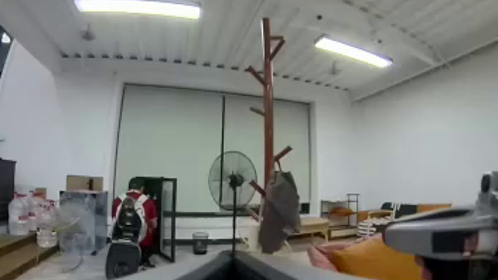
the grey garment at column 282, row 221 aperture needed (m):
0.11
farther of the fan at column 231, row 173 and the grey garment at column 282, row 221:
fan
